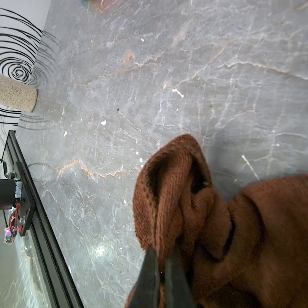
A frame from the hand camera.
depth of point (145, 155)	17.2 cm
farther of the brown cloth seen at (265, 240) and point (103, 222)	point (103, 222)
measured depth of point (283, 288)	7.8 cm
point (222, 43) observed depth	13.4 cm
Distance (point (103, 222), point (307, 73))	21.7 cm
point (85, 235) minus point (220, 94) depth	9.5 cm
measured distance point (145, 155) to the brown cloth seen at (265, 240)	11.6 cm
